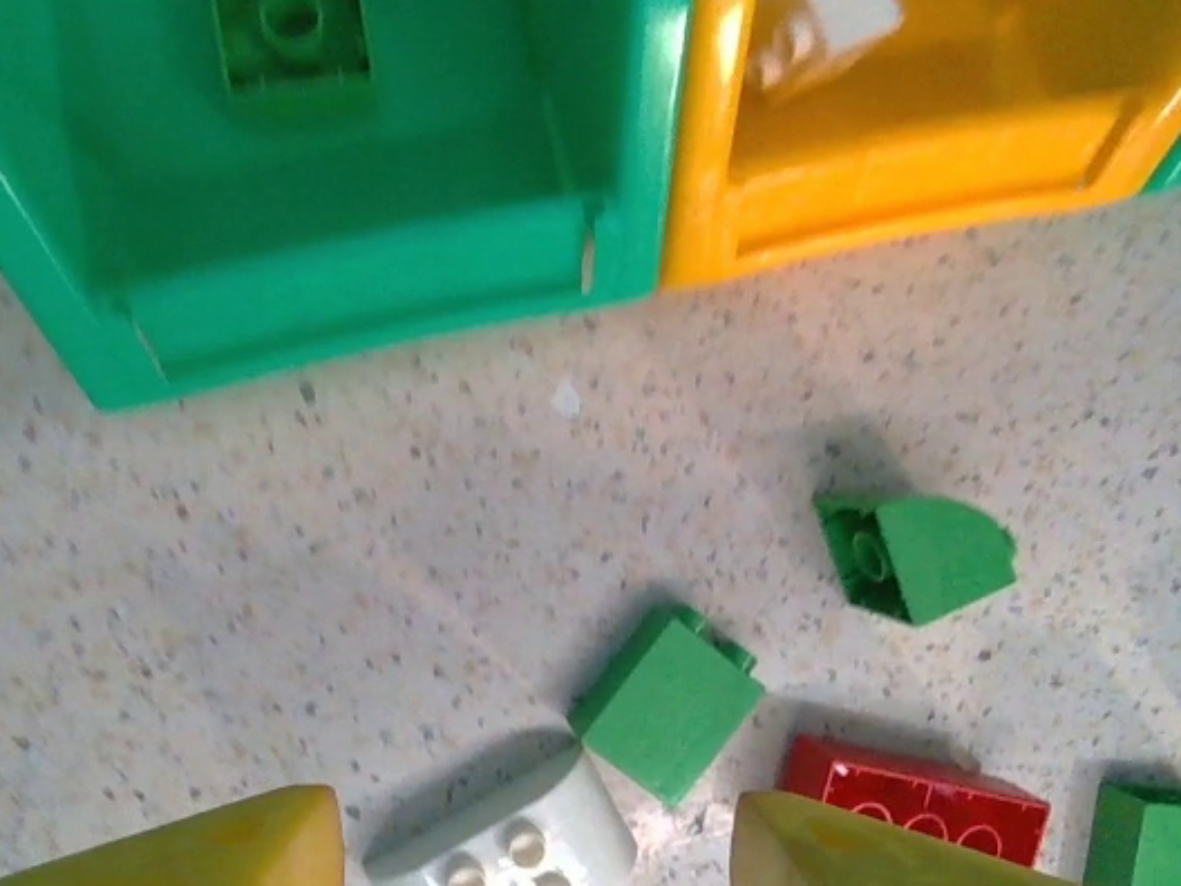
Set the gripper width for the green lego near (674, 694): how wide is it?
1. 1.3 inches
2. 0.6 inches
1. 1.3 inches
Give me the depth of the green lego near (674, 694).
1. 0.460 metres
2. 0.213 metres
2. 0.213 metres
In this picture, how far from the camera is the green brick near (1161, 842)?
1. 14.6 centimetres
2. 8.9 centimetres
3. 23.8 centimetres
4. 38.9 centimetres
3. 23.8 centimetres
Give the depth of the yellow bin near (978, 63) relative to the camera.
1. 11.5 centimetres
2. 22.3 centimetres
2. 22.3 centimetres
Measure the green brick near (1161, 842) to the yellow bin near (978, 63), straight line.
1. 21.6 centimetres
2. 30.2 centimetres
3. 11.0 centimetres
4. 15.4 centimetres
1. 21.6 centimetres
